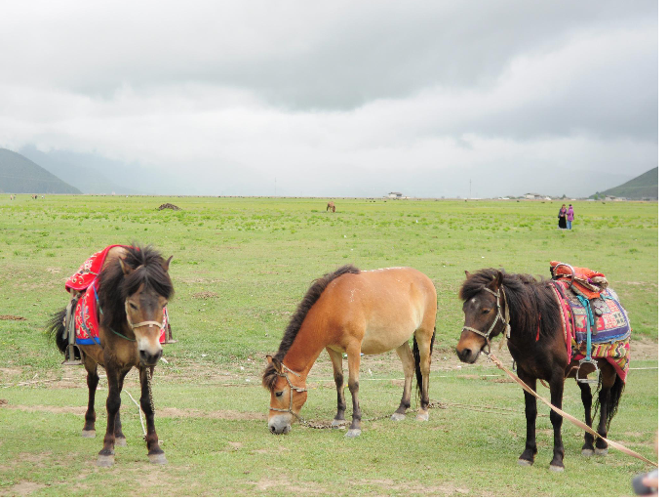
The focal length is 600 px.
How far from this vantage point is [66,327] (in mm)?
7645

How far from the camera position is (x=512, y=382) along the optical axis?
13.5 m

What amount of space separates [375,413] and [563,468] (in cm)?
341

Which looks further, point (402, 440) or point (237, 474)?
point (402, 440)

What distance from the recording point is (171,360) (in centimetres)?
1338

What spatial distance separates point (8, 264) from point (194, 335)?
32.9ft

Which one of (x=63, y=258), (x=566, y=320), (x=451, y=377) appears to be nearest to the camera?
(x=566, y=320)

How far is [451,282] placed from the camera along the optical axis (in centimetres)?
2079

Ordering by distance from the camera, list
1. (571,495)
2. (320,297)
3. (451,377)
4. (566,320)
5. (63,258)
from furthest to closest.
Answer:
(63,258) > (451,377) > (320,297) > (566,320) > (571,495)

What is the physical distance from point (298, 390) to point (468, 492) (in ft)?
9.92

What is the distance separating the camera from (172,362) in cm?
1328

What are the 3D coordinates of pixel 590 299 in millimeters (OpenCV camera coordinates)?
(3272, 619, 8042)

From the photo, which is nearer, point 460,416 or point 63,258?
point 460,416

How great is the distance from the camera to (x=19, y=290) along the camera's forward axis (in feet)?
58.9

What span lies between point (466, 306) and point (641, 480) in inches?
168

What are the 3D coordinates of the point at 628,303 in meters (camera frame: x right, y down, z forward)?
(9.50, 1.69, 20.43)

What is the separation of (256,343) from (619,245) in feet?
81.3

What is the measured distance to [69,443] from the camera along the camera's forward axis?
23.9ft

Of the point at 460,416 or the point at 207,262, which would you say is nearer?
the point at 460,416

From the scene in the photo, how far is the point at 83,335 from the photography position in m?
7.05

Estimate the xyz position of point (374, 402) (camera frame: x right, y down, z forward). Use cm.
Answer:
(72, 269, 1080)

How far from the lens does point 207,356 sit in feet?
45.4

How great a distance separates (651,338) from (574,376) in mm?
11121
